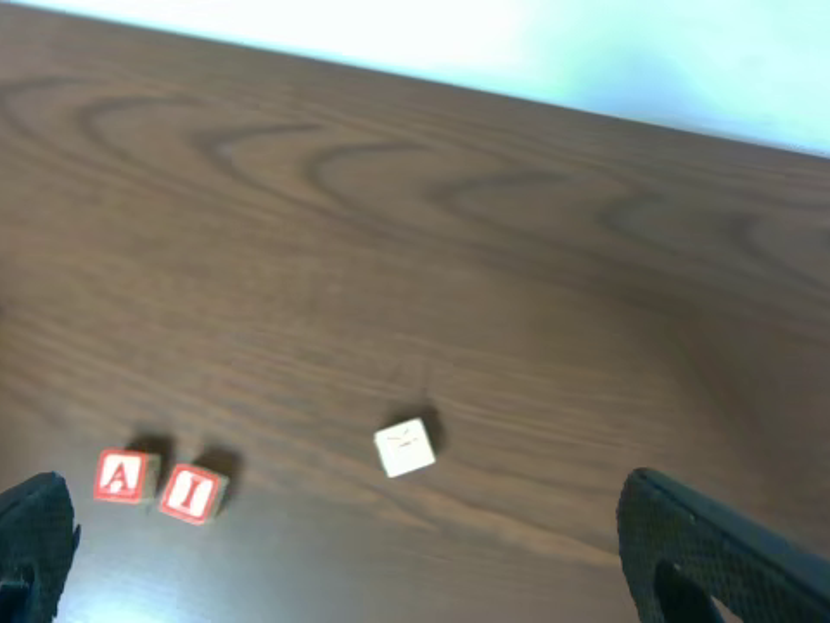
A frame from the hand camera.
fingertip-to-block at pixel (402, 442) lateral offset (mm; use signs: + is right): 41
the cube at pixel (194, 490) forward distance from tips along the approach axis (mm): 206
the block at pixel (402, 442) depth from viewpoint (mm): 365
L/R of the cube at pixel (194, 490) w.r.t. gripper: left
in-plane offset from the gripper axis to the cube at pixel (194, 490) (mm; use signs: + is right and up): (-93, -184)
